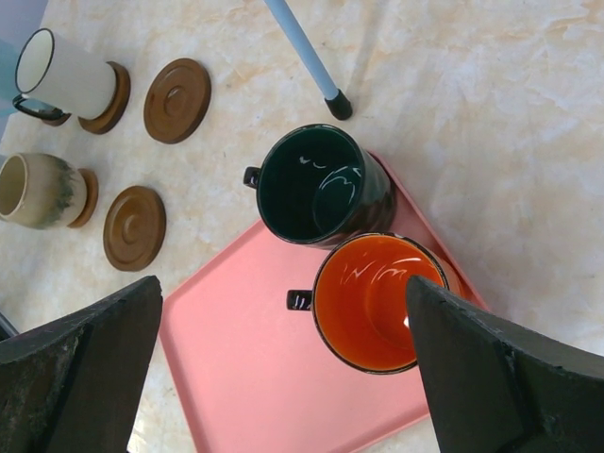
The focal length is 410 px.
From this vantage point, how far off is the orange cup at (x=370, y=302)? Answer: around 12.7 in
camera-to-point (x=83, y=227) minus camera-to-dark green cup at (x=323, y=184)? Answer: around 8.3 in
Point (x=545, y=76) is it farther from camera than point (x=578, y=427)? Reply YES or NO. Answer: YES
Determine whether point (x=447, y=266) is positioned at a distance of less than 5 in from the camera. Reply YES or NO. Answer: NO
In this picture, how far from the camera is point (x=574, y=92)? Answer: around 11.6 in
